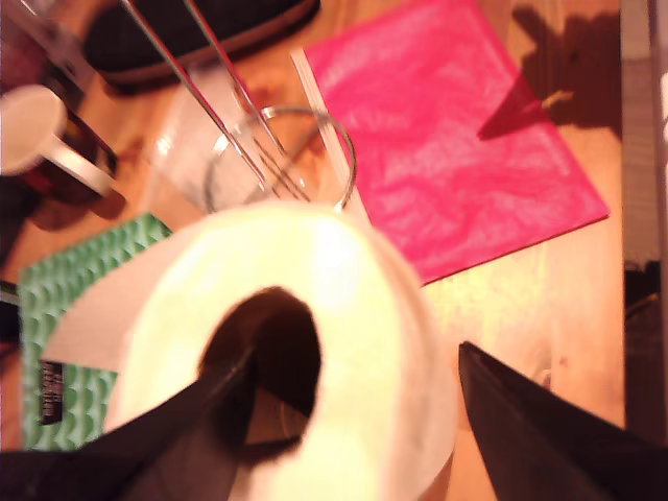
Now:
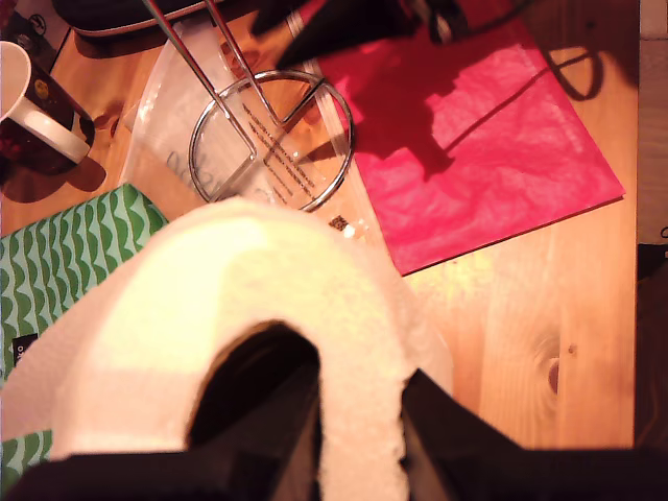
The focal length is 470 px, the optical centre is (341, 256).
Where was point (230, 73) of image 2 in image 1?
[241, 110]
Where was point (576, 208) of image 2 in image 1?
[564, 227]
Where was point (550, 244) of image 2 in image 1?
[540, 262]
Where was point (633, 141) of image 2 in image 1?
[617, 163]
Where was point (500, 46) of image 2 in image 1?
[490, 78]
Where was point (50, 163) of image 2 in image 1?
[77, 195]
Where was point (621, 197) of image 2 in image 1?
[606, 216]
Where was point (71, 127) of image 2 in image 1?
[96, 162]
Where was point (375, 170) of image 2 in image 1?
[375, 195]
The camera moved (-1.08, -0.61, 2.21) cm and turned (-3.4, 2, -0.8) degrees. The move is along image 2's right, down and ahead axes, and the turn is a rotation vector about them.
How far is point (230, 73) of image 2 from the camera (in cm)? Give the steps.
Same point in image 1: (241, 110)
Lens distortion: small
With the camera's turn undone = (241, 110) rotated by (3.4, -2, 0.8) degrees = (224, 76)
Shift in x = 224 - 230 = -6 px, too small to triangulate
Depth by eye: about 41.2 cm
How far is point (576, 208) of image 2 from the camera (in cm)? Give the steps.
Same point in image 1: (564, 227)
Lens distortion: small
With the camera's turn undone = (564, 227) rotated by (3.4, -2, 0.8) degrees = (546, 203)
Shift in x = 546 - 576 = -30 px
Pixels from centre = 546 - 341 = 205 px
Depth = (focal length * move right - pixels from centre * move ahead) / shift = (470 * (-1.08) - 205 * 2.21) / (-30) = (-507.6 - 453.05) / (-30) = -960.65 / (-30) = 32.0 cm
